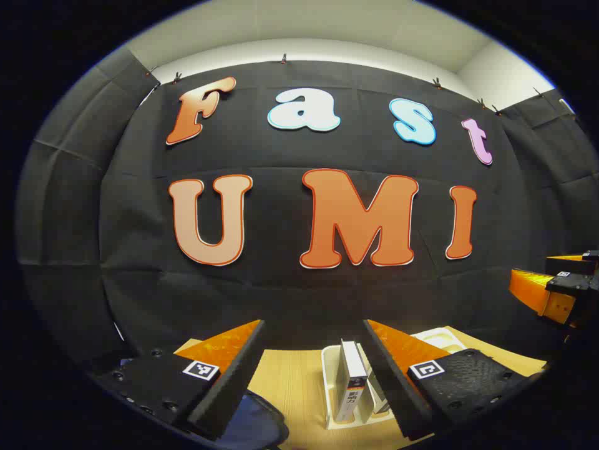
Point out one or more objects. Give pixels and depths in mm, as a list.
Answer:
- wooden table [292, 381]: 425 mm

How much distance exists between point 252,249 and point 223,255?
0.327 feet

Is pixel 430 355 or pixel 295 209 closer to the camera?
pixel 430 355

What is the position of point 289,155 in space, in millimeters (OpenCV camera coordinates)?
(-31, -241, 575)

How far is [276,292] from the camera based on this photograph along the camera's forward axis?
585 mm

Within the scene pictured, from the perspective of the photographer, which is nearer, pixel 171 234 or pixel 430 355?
pixel 430 355

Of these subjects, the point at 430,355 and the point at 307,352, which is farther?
the point at 307,352

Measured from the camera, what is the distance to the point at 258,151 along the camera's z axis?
0.578 metres

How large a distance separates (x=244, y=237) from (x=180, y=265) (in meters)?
0.281

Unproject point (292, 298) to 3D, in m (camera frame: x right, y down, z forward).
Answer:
(-0.023, 0.259, 0.585)

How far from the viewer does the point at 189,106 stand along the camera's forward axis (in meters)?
0.590

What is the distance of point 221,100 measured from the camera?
0.591 m

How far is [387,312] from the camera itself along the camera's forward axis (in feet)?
1.931

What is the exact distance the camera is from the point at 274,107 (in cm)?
58.4

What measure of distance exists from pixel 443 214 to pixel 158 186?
1.037 m

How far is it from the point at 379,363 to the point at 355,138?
2.157 ft

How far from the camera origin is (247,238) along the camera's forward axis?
1.890ft

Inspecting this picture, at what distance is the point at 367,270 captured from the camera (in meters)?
0.580
